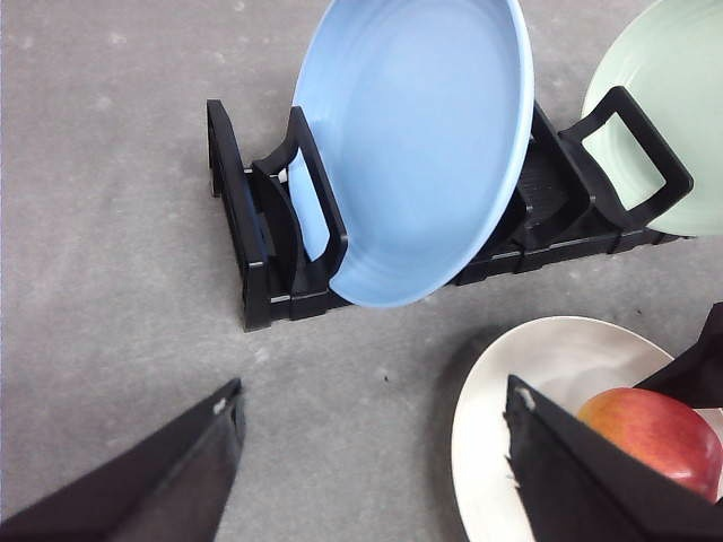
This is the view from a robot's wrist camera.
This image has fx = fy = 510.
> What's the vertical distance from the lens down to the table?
roughly 31.2 cm
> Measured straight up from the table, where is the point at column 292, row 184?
roughly 2.6 cm
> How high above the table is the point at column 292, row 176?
roughly 3.0 cm
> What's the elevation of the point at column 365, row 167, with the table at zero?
roughly 5.8 cm
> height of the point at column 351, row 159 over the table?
roughly 5.0 cm
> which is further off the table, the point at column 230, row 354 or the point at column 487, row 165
the point at column 487, row 165
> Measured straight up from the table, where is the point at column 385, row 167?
roughly 7.2 cm
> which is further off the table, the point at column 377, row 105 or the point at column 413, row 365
the point at column 377, row 105
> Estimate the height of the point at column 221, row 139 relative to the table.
roughly 7.6 cm
